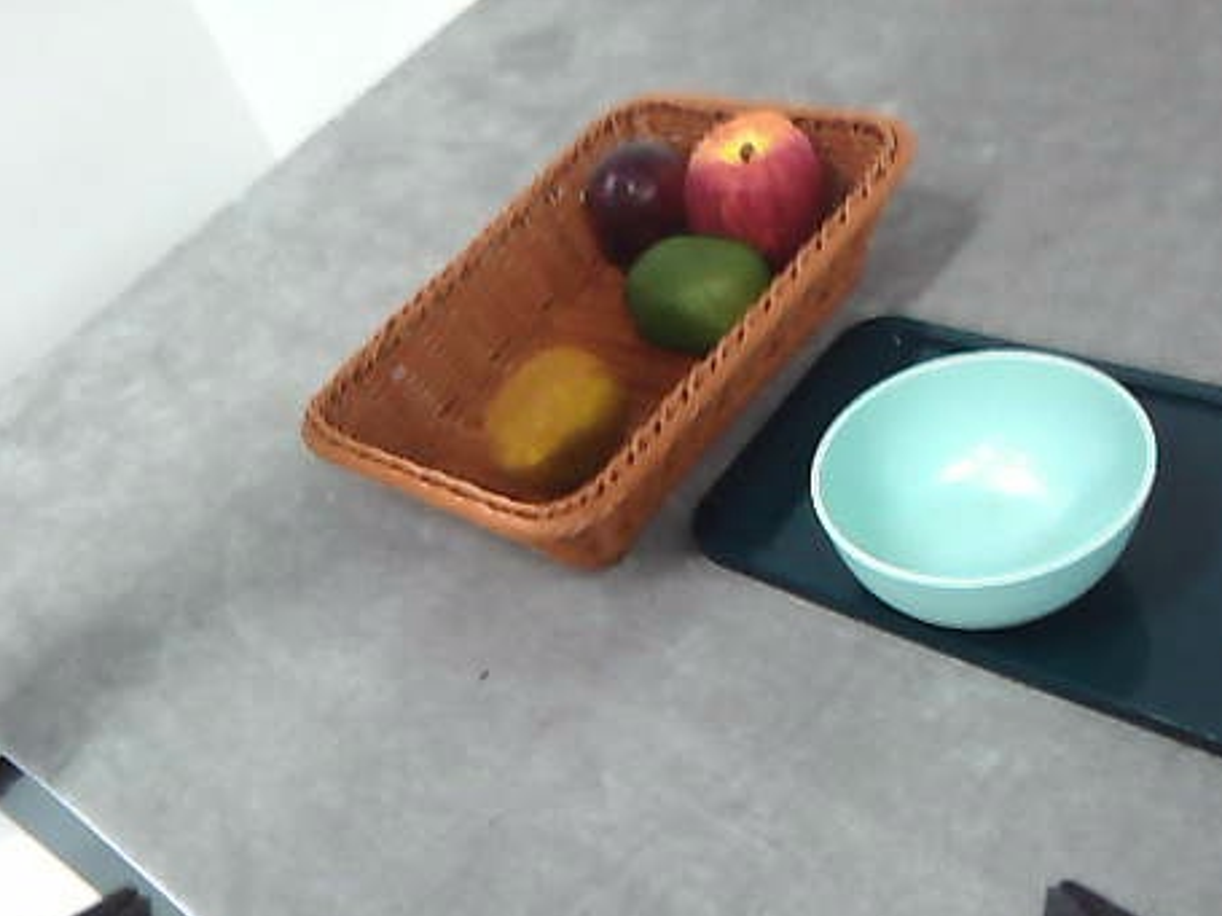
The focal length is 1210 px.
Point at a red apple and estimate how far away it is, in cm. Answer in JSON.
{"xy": [756, 173], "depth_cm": 57.8}
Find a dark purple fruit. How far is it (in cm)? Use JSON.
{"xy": [632, 194], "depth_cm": 62.2}
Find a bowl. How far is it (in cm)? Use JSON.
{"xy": [984, 482], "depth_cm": 50.1}
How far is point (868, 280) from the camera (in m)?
0.62
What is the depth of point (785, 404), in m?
0.58
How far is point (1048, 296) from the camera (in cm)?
57.7
